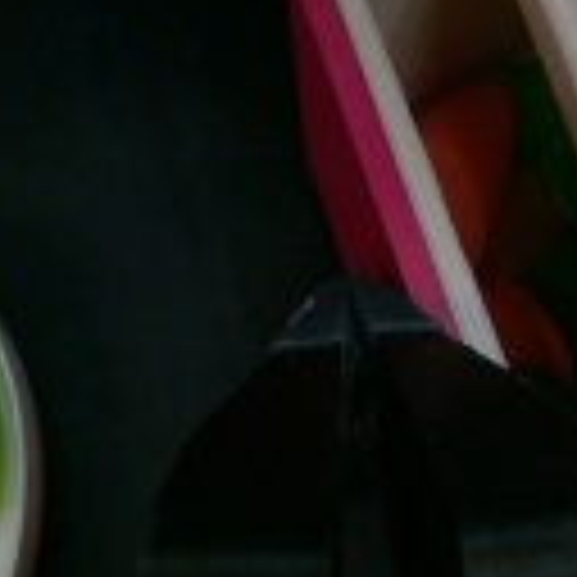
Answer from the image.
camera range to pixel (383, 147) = 13 centimeters.
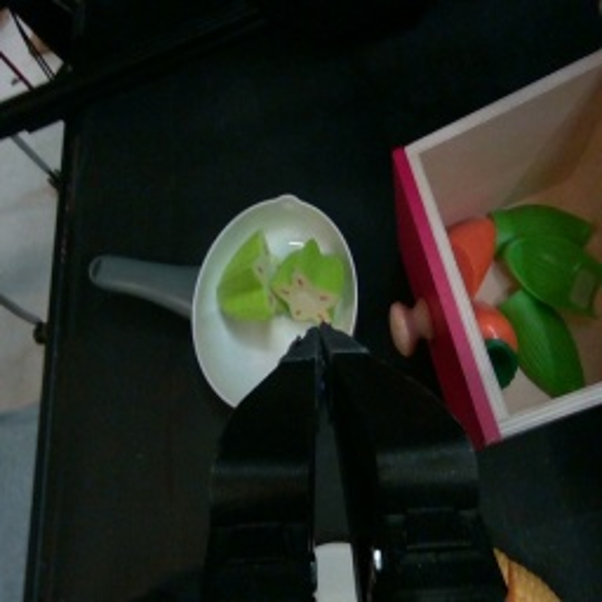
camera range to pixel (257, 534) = 7 centimeters.
